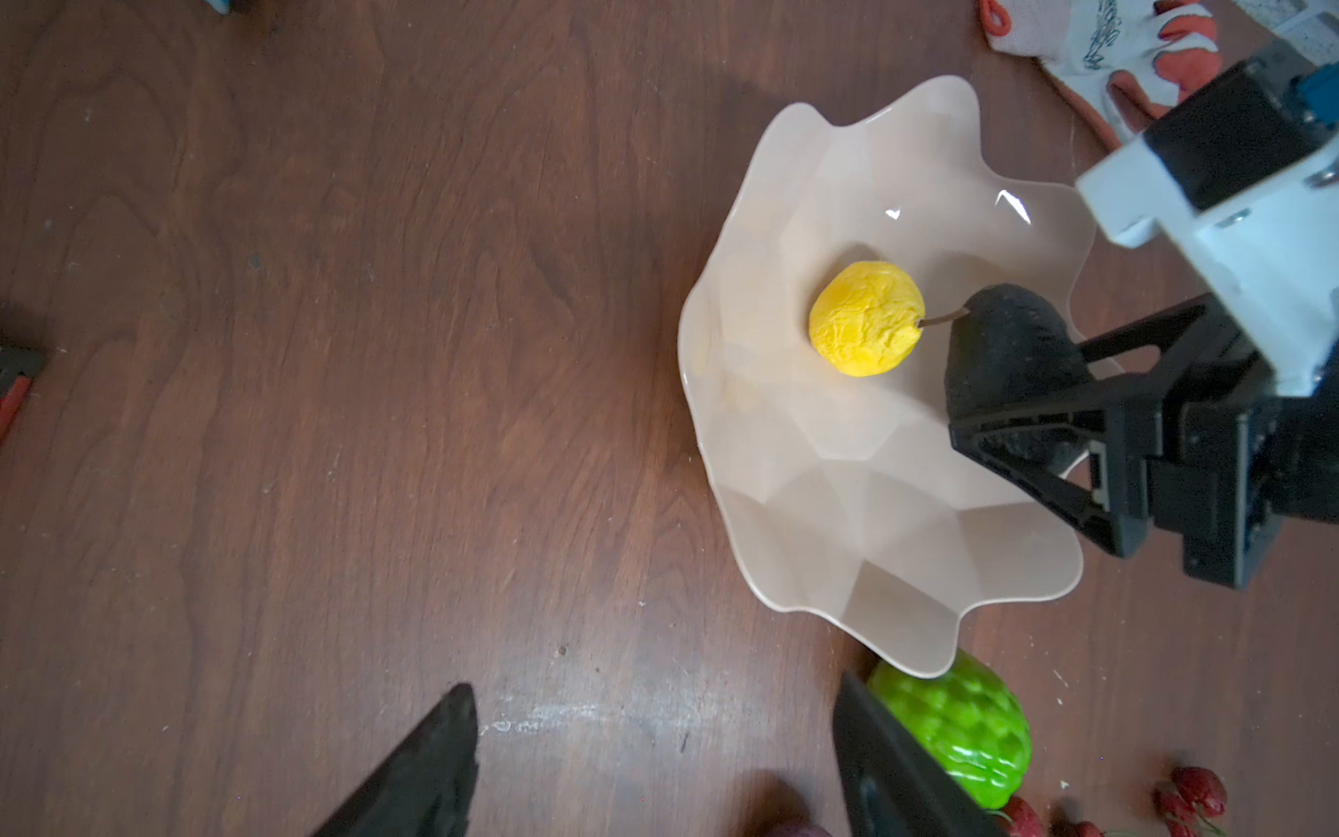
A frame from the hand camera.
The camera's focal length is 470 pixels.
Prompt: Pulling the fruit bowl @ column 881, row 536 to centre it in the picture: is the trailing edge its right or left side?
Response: Right

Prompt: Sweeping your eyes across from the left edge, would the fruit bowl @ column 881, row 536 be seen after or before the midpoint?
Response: After

